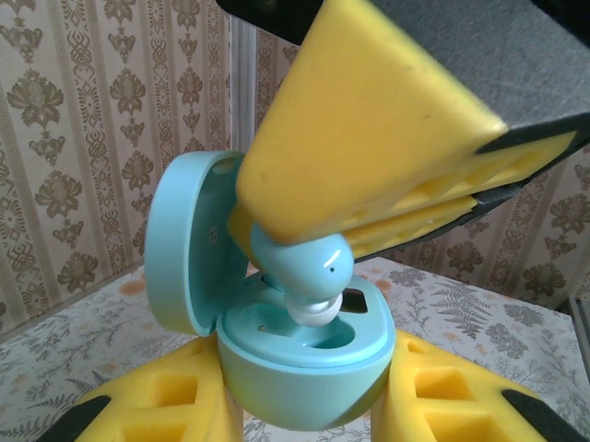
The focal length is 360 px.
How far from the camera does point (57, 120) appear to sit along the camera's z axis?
0.499m

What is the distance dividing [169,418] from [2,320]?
600mm

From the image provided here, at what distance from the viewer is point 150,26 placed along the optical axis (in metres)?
0.586

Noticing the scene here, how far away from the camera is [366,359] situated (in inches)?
2.91

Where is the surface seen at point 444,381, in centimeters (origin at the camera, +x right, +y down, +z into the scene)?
(3.2, 3.5, 7.8)

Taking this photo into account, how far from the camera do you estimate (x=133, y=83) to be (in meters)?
0.587

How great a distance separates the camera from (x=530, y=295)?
685 millimetres

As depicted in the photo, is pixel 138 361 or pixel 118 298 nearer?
pixel 138 361

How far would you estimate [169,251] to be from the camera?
0.213ft

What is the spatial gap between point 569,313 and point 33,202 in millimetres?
879

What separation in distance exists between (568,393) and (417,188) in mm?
568

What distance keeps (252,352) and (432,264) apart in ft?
2.458

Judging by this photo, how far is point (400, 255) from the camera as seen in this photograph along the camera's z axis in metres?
0.785

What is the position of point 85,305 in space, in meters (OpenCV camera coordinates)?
(-0.327, 0.129, 0.547)

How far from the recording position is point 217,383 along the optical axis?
0.073 meters

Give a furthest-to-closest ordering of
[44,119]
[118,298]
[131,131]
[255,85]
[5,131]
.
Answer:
[255,85] > [131,131] > [118,298] > [44,119] > [5,131]

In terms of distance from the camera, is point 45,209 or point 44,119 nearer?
point 44,119

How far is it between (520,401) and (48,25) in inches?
23.96

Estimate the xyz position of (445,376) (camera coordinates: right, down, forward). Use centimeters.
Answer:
(3.2, 3.4, 7.7)

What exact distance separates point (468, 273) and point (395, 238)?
0.721m

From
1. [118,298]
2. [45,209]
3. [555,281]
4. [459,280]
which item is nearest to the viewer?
[45,209]

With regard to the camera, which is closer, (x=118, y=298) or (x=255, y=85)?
(x=118, y=298)

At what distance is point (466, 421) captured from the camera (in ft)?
0.211
